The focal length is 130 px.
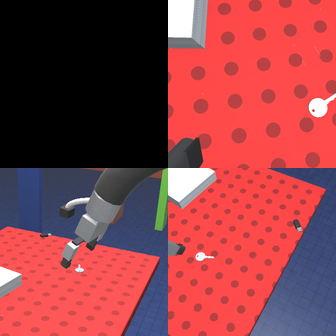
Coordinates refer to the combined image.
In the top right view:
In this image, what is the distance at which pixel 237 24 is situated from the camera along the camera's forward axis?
0.204m

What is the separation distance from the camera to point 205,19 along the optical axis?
0.208 meters

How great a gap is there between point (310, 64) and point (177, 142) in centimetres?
21.0

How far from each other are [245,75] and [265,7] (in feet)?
0.361

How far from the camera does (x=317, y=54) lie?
0.595 feet

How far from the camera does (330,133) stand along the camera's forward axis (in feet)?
0.537

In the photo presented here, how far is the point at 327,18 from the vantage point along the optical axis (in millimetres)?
187

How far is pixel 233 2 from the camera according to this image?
0.210 m

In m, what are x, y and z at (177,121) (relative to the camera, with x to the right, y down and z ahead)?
(-0.097, 0.051, 0.195)

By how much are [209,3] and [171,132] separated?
0.627 ft

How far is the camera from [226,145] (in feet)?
0.594

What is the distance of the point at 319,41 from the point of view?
0.184m

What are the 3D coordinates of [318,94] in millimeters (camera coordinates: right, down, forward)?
(94, 15, 173)
